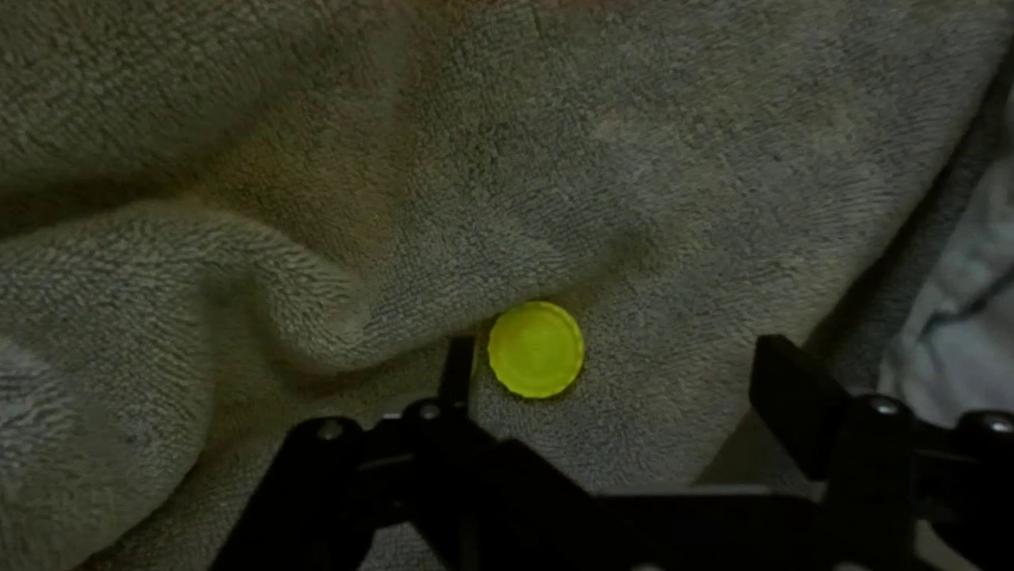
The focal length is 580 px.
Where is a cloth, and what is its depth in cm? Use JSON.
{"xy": [555, 199], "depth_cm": 17.7}
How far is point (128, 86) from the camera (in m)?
0.122
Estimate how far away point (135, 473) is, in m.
0.136
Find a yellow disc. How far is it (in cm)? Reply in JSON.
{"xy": [535, 350], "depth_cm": 18.4}
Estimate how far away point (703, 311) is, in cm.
18.3
